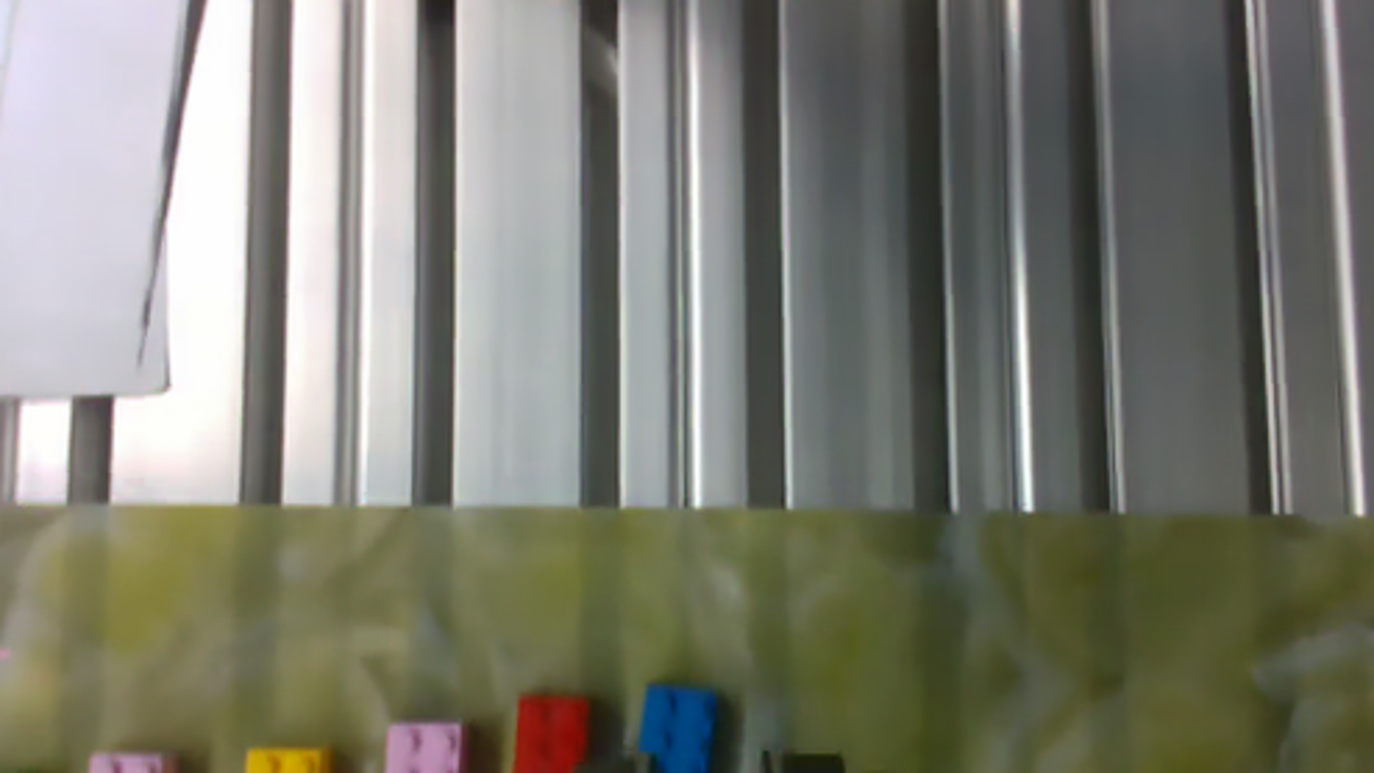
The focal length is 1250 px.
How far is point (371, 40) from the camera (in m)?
0.31
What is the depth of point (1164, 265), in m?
0.31
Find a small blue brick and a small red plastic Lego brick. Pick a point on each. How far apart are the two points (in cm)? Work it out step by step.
Small blue brick: pixel (677, 707), depth ≈ 28.5 cm
Small red plastic Lego brick: pixel (552, 715), depth ≈ 28.3 cm
Offset in the image plane ≈ 2.8 cm
Depth offset = 28.5 - 28.3 = 0.2 cm
Total distance = √(offset in the image plane² + depth offset²) = √(2.8² + 0.2²) = 2.8 cm
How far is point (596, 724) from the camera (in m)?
0.29
